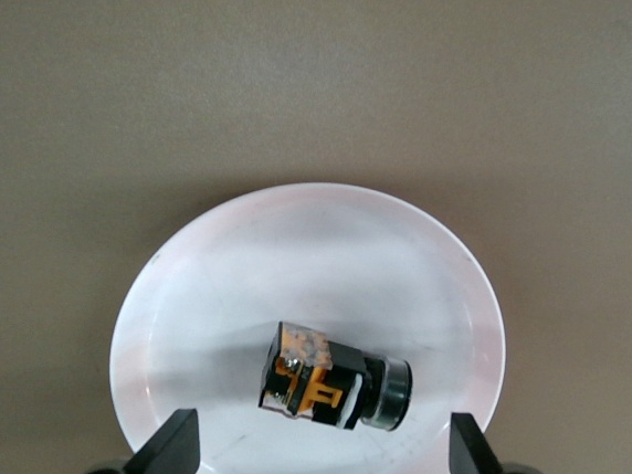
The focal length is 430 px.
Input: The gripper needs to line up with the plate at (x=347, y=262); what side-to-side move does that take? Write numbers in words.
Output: Seven millimetres right
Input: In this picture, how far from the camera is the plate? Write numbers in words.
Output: Two hundred eight millimetres
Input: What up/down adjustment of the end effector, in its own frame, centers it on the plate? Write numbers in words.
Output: Fifty-six millimetres up
